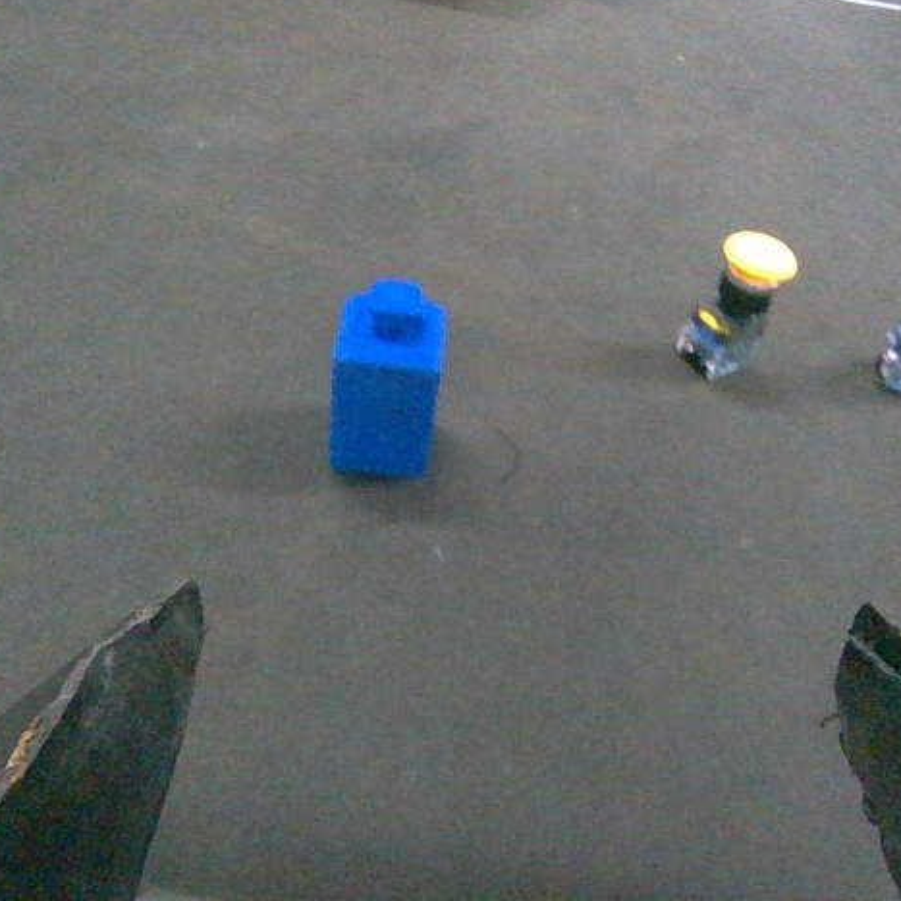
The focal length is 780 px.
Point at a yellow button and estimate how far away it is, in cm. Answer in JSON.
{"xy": [761, 259], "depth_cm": 41.9}
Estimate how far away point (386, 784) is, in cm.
28.0
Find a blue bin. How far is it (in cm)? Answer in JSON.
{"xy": [392, 332], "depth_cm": 33.4}
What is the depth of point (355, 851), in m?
0.266
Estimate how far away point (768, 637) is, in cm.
34.5
